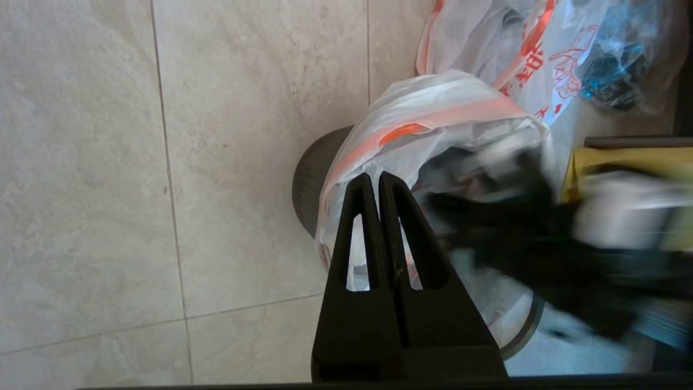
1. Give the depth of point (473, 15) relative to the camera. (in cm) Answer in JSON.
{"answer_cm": 55.8}
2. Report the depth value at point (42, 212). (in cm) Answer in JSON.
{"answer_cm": 43.9}
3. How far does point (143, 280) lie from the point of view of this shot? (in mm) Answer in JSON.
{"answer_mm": 495}
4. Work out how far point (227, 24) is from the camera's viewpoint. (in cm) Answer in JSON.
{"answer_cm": 49.6}
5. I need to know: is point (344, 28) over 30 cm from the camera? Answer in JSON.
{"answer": true}
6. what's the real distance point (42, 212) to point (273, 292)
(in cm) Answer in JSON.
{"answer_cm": 32.0}
